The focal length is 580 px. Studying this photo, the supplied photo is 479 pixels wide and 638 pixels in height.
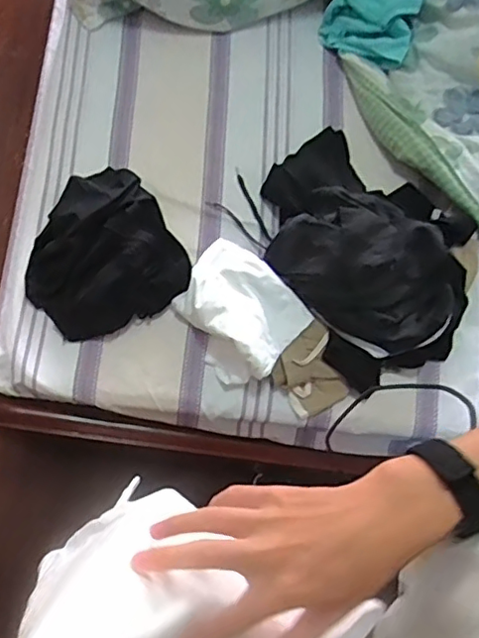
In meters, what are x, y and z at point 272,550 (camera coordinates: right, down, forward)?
(0.021, 0.149, 0.363)

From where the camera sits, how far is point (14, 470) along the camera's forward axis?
5.484 feet

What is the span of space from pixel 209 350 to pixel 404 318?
0.36m

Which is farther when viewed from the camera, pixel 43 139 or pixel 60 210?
pixel 43 139

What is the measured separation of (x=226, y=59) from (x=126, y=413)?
815mm

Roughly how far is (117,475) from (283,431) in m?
0.81

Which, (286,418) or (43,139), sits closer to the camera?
(286,418)

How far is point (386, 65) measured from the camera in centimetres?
132.5

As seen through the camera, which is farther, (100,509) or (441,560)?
(100,509)

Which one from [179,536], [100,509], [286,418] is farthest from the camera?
[100,509]

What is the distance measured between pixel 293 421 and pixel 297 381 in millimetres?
77

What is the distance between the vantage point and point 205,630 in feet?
1.19

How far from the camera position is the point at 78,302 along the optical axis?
3.636ft

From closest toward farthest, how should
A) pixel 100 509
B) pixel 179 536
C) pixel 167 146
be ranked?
1. pixel 179 536
2. pixel 167 146
3. pixel 100 509

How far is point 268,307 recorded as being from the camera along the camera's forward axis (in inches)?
43.16

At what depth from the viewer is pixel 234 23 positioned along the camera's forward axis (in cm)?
136.2

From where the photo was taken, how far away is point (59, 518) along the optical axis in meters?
1.70

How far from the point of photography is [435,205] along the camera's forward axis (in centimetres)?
127.0

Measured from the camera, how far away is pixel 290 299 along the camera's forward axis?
110.2cm

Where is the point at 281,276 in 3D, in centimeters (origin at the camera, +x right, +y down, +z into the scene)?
(7.2, -7.2, 110.2)

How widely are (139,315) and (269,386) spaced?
28.7 cm

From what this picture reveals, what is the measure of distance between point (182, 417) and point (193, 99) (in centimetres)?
70.3

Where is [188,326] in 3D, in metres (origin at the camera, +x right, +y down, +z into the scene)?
(-0.102, 0.019, 1.133)
